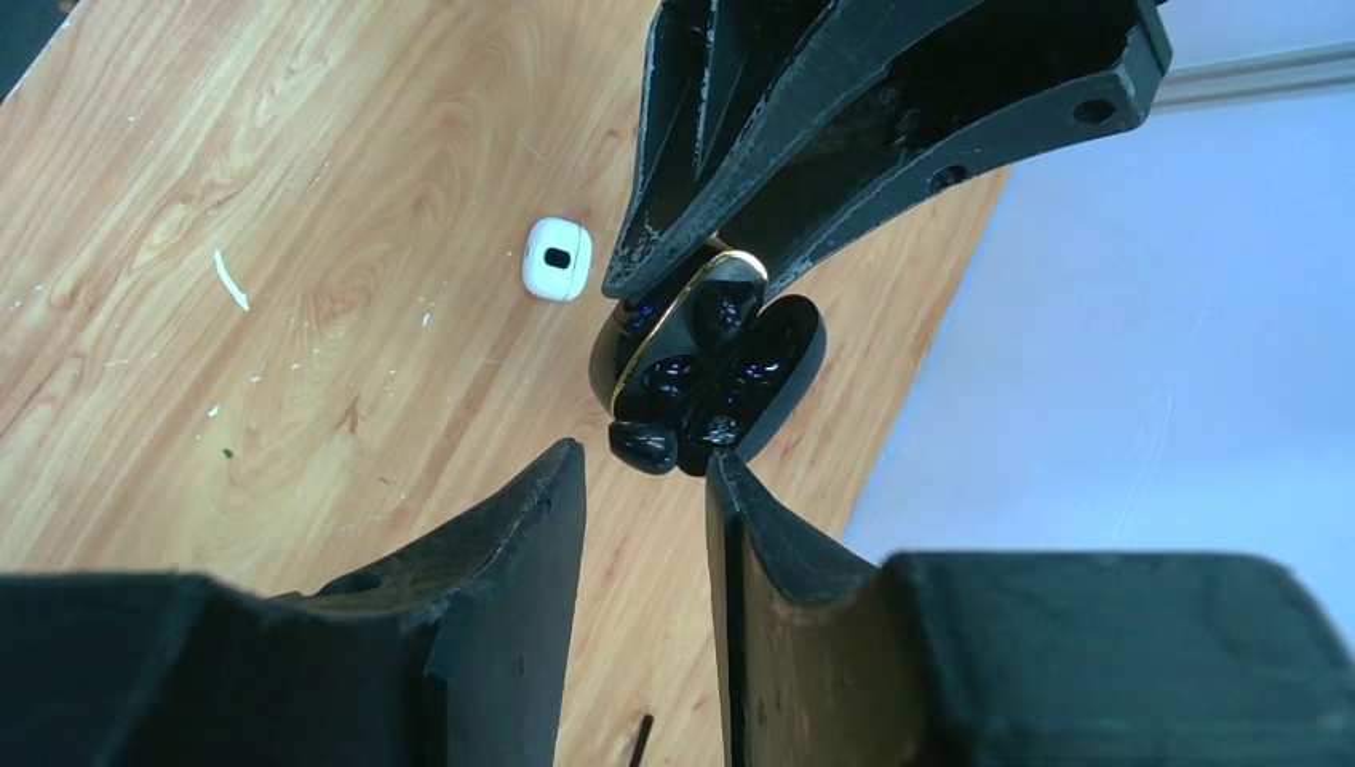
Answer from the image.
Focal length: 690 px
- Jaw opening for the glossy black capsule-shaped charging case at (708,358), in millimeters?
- 52 millimeters or so.
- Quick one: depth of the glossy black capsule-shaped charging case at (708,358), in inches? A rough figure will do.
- Maybe 7 inches.
